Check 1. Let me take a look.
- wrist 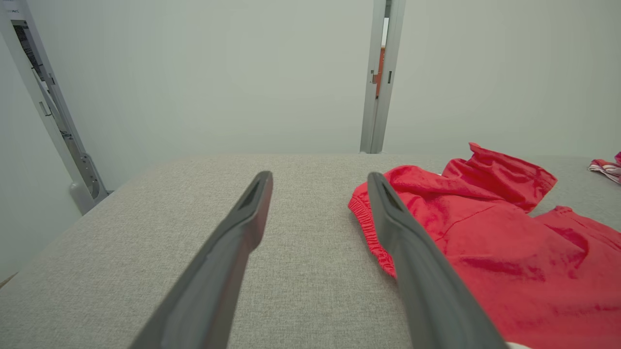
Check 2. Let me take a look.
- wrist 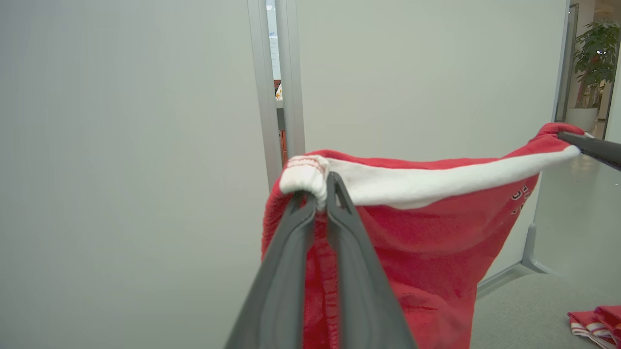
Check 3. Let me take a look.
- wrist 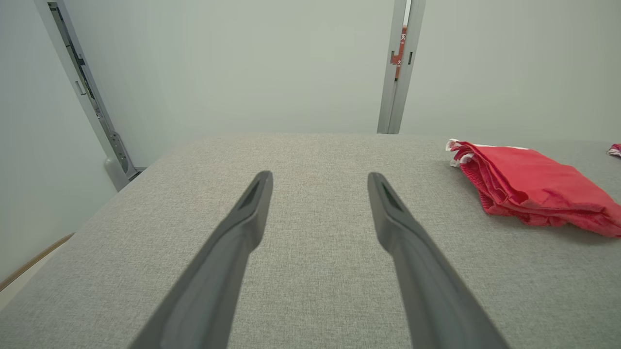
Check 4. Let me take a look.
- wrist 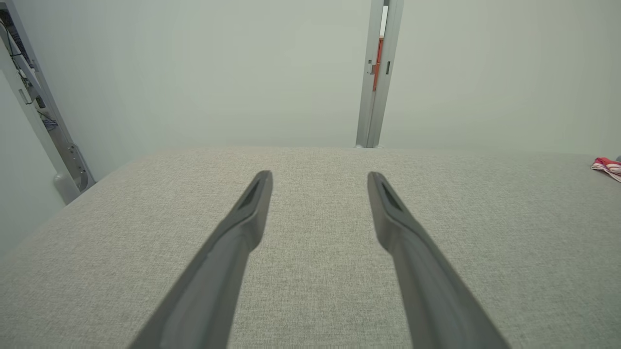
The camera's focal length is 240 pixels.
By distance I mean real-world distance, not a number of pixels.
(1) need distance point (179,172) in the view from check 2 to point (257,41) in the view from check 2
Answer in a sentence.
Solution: Between point (179,172) in the view from check 2 and point (257,41) in the view from check 2, the distance is 271 mm.
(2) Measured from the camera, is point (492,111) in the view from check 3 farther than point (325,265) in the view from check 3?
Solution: yes
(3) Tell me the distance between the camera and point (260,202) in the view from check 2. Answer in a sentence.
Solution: In camera coordinates, point (260,202) in the view from check 2 has a depth of 483 mm.
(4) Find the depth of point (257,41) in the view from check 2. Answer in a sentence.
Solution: Point (257,41) in the view from check 2 appears at a camera distance of 415 mm.
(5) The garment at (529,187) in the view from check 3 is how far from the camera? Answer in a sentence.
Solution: The z-distance from the camera to the garment at (529,187) in the view from check 3 is 253 mm.
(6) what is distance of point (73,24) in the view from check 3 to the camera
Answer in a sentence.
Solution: The camera's distance to point (73,24) in the view from check 3 comes out to 687 mm.
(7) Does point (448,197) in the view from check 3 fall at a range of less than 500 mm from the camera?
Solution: yes
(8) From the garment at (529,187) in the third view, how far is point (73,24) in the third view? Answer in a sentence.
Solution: Between the garment at (529,187) in the third view and point (73,24) in the third view, the distance is 1166 mm.
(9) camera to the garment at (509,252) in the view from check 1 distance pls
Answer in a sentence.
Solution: The estimated depth of the garment at (509,252) in the view from check 1 from the camera is 210 mm.
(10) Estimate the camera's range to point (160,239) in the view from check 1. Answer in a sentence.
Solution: From where the picture was taken, point (160,239) in the view from check 1 is about 280 mm away.
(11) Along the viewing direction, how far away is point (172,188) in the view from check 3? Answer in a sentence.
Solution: The distance from the camera to point (172,188) in the view from check 3 is 358 mm.
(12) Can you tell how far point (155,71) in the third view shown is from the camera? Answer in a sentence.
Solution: The distance between the lens and point (155,71) in the third view shown is 758 mm.
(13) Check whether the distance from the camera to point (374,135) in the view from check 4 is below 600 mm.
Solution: no
